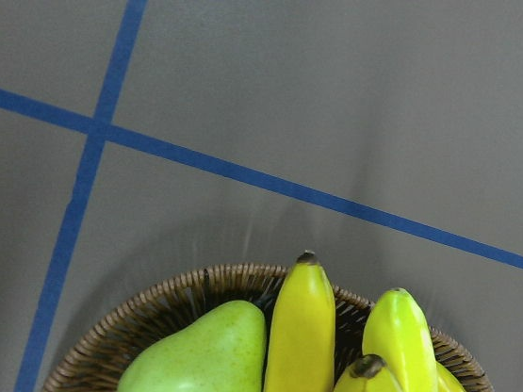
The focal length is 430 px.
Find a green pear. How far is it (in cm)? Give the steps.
Location: (189, 391)
Opposite edges: (122, 376), (261, 376)
Span in the image = 261 - 122 = 139 px
Actual span: about 7.1 cm
Distance = focal length * actual span / span in the image = 430 * 7.1 / 139 = 22.0 cm
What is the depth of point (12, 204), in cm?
24.4
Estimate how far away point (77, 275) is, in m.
0.257
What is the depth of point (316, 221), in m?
0.304
